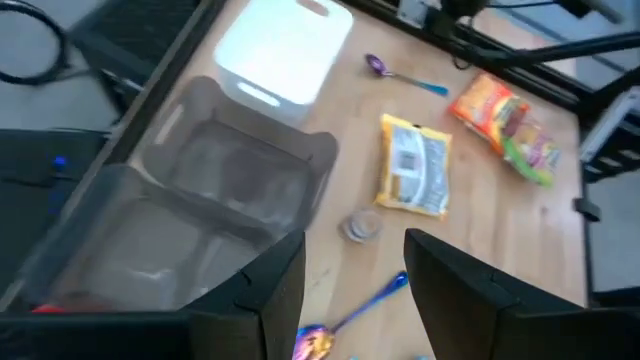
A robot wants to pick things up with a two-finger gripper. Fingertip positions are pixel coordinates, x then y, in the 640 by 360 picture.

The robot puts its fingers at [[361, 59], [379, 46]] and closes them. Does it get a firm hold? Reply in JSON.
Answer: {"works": false, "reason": "finger_hits_object"}

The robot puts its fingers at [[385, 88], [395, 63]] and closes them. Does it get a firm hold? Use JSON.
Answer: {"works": false, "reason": "misses"}

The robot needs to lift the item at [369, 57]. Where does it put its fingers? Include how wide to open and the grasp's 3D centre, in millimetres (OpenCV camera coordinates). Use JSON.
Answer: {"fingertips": [[359, 75], [370, 50]], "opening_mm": 65, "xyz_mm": [74, -209, 560]}

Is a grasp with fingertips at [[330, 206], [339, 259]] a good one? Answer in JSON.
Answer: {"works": false, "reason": "misses"}

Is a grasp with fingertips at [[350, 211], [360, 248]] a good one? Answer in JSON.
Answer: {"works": true}

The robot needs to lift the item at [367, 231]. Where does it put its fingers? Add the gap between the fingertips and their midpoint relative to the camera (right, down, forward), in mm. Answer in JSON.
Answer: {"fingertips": [[346, 208], [369, 247]], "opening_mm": 58, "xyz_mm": [47, 59, 429]}

